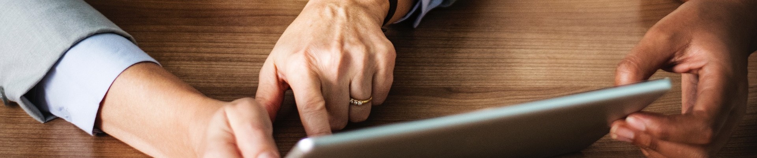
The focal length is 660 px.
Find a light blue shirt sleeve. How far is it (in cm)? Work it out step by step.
Position in the image: (85, 78)
Endpoints: (45, 114), (130, 41)
Size in the image = sqrt((130 - 45)**2 + (114 - 41)**2) = 112 px
Physical size ~ 8.5 cm
Distance from the camera = focal length * physical size / size in the image = 660 * 8.5 / 112 = 50.1 cm
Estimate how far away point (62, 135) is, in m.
0.485
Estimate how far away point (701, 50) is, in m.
0.523
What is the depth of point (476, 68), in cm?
57.2
